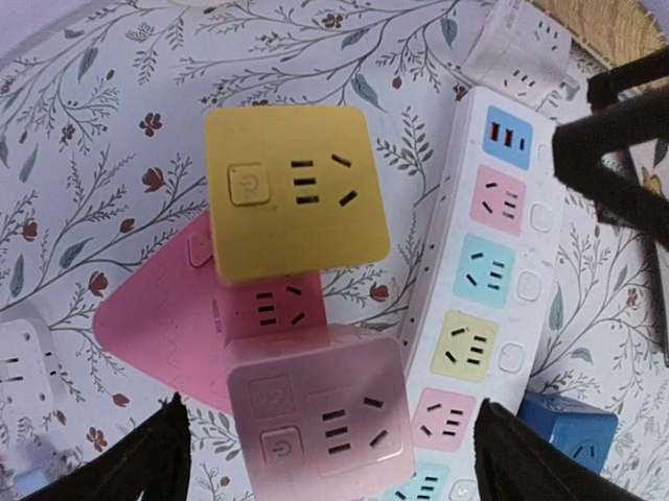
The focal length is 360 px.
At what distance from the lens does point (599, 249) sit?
0.220m

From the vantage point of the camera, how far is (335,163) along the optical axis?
4.73 inches

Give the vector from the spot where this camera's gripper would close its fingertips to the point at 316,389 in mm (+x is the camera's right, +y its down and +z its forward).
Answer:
(-5, -7, 12)

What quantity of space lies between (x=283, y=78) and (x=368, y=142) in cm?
12.3

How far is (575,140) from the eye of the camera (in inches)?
3.00

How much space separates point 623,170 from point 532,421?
0.223 m

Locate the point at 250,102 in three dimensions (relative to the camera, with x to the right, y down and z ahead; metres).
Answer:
(-0.052, -0.091, 0.211)

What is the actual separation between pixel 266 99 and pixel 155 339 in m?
0.156

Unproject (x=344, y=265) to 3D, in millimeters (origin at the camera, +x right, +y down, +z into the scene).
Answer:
(4, 6, 115)

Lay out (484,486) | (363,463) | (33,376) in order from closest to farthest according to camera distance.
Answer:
(484,486) < (363,463) < (33,376)

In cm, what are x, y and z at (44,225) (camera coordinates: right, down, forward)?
(-19.7, -1.4, 19.0)

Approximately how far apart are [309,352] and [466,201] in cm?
12.3

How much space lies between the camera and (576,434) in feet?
0.468

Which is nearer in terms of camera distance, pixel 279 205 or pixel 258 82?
pixel 279 205

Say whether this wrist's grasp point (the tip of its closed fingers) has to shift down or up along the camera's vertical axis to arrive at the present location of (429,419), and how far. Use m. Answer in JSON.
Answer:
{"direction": "down", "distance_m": 0.039}

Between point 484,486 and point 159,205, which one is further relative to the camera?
point 159,205

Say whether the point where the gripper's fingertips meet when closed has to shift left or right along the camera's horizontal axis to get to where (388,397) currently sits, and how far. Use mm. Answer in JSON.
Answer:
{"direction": "right", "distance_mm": 19}

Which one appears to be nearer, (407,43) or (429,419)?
(429,419)

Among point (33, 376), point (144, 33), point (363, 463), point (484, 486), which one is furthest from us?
point (144, 33)

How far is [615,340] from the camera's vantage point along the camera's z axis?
0.700ft

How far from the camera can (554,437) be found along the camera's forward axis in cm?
14.2

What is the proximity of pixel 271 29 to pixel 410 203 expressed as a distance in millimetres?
157

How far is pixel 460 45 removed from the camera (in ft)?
0.756

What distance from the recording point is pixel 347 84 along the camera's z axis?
8.58 inches

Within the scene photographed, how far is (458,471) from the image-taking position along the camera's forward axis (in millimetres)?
164

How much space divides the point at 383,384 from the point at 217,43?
0.775ft

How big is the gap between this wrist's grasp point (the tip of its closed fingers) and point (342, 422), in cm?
1.5
